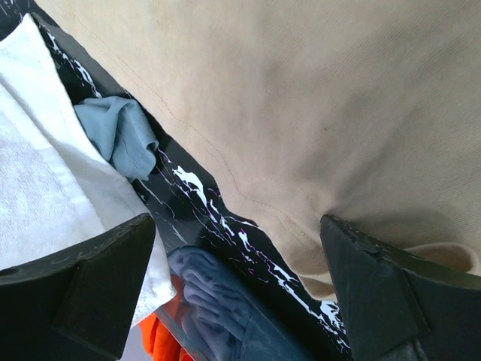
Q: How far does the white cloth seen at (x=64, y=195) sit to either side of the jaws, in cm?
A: left by 15.9 cm
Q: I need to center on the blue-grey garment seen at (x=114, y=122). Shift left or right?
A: left
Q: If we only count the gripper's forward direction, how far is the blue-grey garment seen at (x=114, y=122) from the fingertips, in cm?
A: 11.5 cm
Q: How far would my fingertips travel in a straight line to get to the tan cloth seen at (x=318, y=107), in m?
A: 0.068 m
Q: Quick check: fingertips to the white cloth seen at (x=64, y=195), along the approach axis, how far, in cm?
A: 7.9 cm
